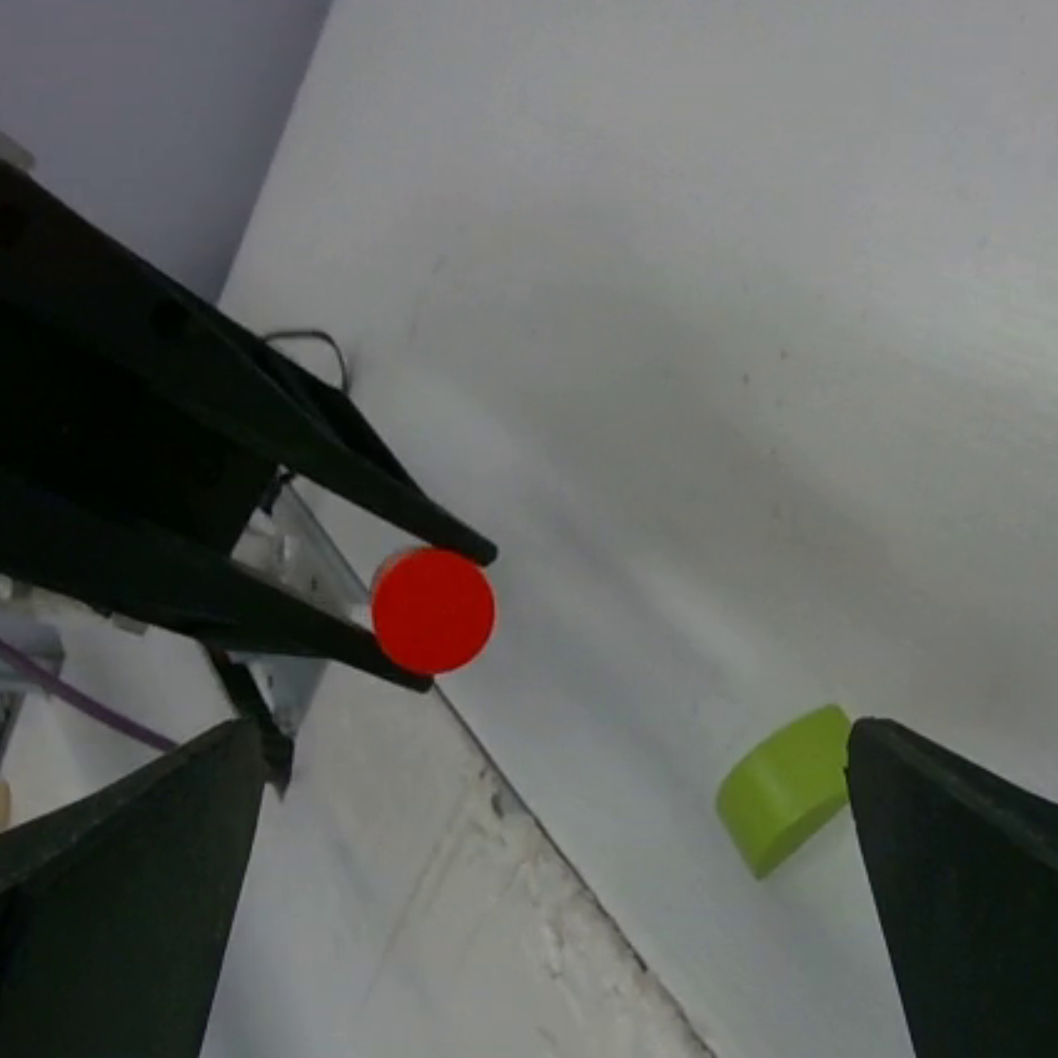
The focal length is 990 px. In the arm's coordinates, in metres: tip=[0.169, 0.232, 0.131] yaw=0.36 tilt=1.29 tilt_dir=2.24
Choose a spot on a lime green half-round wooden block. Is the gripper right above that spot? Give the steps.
Lime green half-round wooden block: at (782, 789)
Spot straight below the gripper: (986, 780)
Gap right in the picture ~ -0.053 m
Gap up in the picture ~ 0.001 m
Picture right, in the arm's axes = (cos(yaw), sin(yaw)) = (cos(0.36), sin(0.36)) = (0.936, 0.352)
Picture up, in the arm's axes = (-sin(yaw), cos(yaw)) = (-0.352, 0.936)
Move = gap right * picture right + gap up * picture up = -0.053 * (0.936, 0.352) + 0.001 * (-0.352, 0.936) = (-0.050, -0.018) m
Target = tip + move = (0.169, 0.232) + (-0.050, -0.018) = (0.119, 0.214) m
Length of the move = sqrt((-0.050)**2 + (-0.018)**2) = 0.053 m
Lined up (within 0.02 m)? 0.053 >= 0.02, so no
